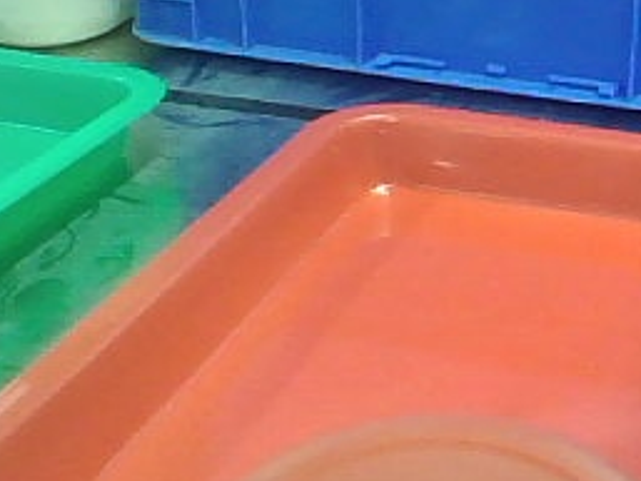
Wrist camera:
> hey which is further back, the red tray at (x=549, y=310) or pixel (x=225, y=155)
Pixel (x=225, y=155).
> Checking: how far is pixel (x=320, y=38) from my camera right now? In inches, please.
24.8 inches.
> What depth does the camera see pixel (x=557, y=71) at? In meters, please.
0.578 meters.
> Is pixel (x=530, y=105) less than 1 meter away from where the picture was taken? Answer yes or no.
Yes.
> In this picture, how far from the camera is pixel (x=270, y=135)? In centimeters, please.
58.3 centimeters.
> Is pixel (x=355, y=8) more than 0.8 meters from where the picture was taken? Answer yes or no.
No.
